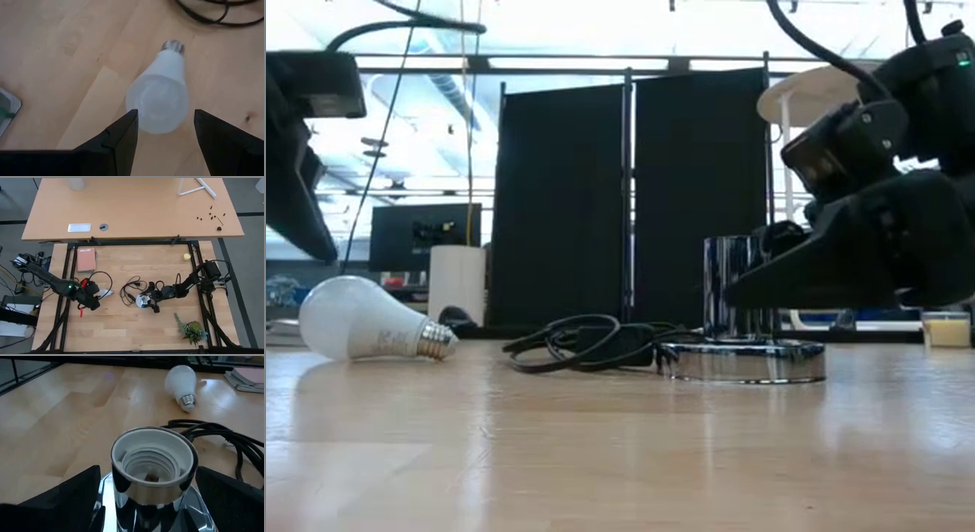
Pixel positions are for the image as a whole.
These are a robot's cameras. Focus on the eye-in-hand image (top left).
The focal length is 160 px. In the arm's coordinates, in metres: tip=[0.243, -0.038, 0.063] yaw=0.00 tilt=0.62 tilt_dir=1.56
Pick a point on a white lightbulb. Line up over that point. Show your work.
White lightbulb: at (160, 93)
Going straight down, the gripper lands at: (164, 119)
Gap right in the image ≈ -0.004 m
Gap up in the image ≈ 0.020 m
Image right, in the arm's axes = (cos(yaw), sin(yaw)) = (cos(0.00), sin(0.00)) = (1.000, 0.000)
Image up, in the arm's axes = (-sin(yaw), cos(yaw)) = (0.000, 1.000)
Move = gap right × image right + gap up × image up = -0.004 × (1.000, 0.000) + 0.020 × (0.000, 1.000) = (-0.004, 0.020) m
New position = tip + move = (0.243, -0.038) + (-0.004, 0.020) = (0.239, -0.018) m
Distance to move = √((-0.004)² + 0.020²) = 0.02040 m
Already lined up (within 0.02 m)? 0.02040 ≥ 0.02, so no
